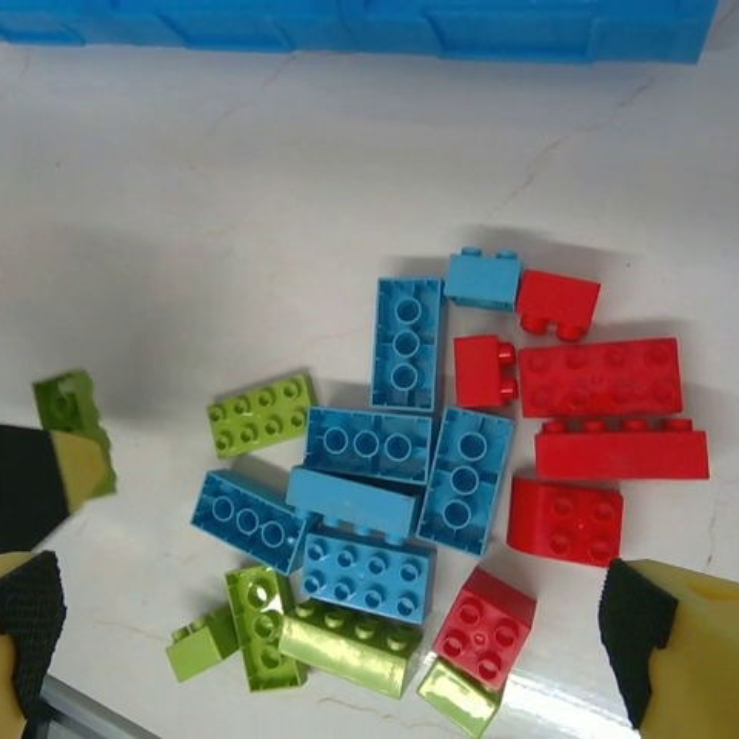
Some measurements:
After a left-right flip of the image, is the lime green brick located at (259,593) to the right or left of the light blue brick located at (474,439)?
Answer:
Right
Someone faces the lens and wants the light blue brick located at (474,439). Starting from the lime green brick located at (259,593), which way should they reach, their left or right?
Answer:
Left
